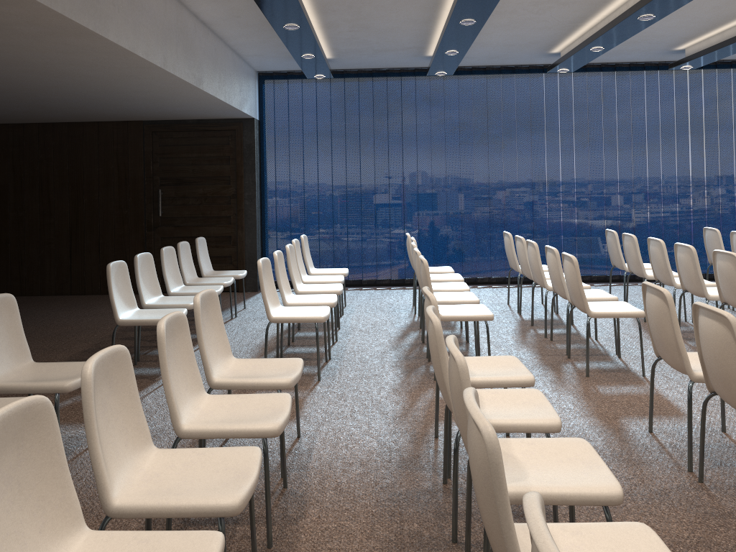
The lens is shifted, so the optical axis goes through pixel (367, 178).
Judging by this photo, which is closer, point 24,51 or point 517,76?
point 24,51

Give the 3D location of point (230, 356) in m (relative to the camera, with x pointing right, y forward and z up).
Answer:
(-0.79, 3.62, -1.02)

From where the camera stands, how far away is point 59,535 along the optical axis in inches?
68.5

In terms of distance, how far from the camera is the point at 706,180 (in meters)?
8.97

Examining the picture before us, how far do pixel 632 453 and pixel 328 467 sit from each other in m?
1.62

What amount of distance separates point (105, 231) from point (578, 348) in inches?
259

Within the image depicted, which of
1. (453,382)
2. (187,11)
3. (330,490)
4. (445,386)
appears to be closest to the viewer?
(453,382)

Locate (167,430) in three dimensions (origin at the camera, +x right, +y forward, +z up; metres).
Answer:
(-1.21, 3.82, -1.53)

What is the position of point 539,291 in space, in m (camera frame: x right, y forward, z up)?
(2.30, 8.46, -1.51)

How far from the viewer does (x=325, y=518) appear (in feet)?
9.07

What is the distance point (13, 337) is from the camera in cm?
358

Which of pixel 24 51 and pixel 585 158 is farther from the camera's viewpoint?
pixel 585 158

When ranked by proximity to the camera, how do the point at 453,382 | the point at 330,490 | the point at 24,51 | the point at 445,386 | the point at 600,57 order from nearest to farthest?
the point at 453,382
the point at 445,386
the point at 330,490
the point at 24,51
the point at 600,57

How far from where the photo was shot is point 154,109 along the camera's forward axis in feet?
25.5

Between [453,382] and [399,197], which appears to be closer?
[453,382]

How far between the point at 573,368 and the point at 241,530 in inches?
122

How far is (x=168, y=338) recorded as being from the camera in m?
2.80

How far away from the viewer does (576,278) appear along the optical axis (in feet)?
15.8

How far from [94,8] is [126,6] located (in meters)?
0.53

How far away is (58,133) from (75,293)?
2285 millimetres

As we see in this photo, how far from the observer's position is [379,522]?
8.95 ft

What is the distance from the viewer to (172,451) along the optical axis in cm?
237

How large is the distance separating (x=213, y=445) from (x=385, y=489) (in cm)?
112
